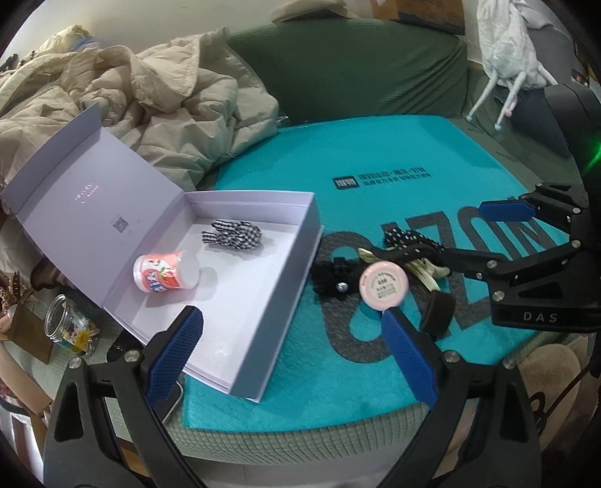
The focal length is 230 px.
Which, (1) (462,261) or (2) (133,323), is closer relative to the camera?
(1) (462,261)

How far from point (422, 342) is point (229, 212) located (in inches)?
12.39

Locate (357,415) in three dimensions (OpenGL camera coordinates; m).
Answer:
(0.056, -0.153, -0.155)

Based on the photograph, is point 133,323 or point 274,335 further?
point 133,323

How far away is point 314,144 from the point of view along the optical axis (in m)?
0.490

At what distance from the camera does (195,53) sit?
1.152ft

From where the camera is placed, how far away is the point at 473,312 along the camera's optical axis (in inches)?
7.52

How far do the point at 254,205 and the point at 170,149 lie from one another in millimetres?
227

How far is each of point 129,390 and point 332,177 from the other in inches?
15.70

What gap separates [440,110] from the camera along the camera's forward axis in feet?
1.933

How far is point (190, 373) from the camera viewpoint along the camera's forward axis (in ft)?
0.500

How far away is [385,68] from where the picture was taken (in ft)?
1.632

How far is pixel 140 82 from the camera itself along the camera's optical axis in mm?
304

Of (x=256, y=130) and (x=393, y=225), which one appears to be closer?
(x=393, y=225)

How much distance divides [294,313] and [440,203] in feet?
0.913

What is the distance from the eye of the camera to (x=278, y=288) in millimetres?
195

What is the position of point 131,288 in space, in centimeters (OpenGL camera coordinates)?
(-22.6, -6.6, -26.1)

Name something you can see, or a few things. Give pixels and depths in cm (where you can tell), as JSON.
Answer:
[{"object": "tipped pink printed cup", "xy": [163, 272], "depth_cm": 24.8}, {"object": "open lavender cardboard box", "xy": [278, 300], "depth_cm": 19.7}, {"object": "pearl", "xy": [334, 278], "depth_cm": 24.1}, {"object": "black-and-white checked hair tie", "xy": [233, 235]}]
